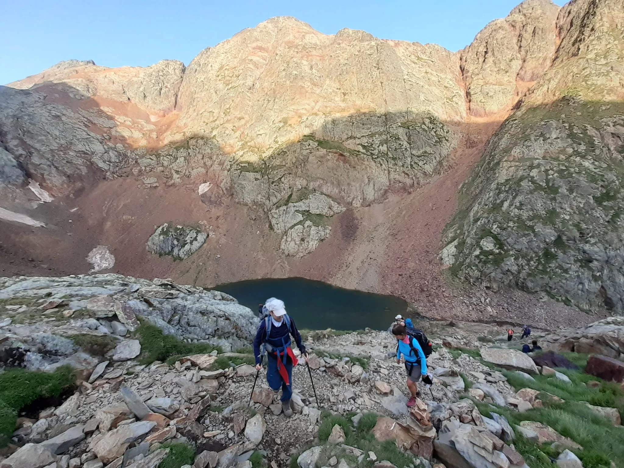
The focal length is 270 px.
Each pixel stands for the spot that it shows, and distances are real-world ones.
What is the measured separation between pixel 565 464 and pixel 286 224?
41520 millimetres

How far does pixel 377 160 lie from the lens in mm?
48719

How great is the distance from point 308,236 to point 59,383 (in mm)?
37249

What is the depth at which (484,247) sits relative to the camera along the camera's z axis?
101 feet

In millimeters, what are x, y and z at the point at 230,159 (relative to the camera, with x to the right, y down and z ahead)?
(-15809, -14396, 52812)

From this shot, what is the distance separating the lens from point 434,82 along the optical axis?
5616cm

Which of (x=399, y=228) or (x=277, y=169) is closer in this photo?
(x=399, y=228)

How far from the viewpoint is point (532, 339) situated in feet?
55.8

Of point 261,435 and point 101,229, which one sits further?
point 101,229

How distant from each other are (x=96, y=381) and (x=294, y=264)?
34875 millimetres

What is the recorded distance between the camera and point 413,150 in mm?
48875

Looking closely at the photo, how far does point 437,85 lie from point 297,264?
46852mm

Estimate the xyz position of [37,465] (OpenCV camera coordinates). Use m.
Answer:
(-4.37, 3.69, 4.35)

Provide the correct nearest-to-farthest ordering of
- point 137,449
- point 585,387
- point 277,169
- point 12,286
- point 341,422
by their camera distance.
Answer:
point 137,449 → point 341,422 → point 585,387 → point 12,286 → point 277,169

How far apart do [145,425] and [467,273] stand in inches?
1265

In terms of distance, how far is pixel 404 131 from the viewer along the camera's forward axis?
164 feet

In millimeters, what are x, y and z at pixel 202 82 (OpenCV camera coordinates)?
(-26004, -36014, 65062)

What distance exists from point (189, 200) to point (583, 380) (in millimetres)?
52609

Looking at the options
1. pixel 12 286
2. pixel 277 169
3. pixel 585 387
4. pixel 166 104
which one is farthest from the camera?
pixel 166 104

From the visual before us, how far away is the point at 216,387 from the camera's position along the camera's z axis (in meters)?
6.96

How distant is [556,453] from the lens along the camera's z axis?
17.3 feet

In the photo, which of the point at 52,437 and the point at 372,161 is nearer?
the point at 52,437

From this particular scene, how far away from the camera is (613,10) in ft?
132
